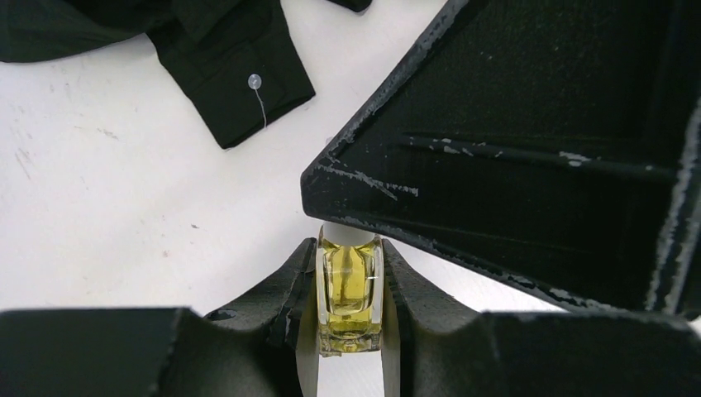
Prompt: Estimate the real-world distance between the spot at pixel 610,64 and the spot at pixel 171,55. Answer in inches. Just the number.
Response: 12.7

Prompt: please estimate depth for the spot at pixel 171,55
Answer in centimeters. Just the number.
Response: 29.2

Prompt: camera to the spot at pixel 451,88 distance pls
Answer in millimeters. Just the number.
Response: 69

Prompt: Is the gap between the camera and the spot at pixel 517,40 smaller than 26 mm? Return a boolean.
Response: false

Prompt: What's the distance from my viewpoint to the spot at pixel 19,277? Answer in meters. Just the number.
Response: 0.322

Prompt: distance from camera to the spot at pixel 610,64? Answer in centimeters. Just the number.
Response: 5.2

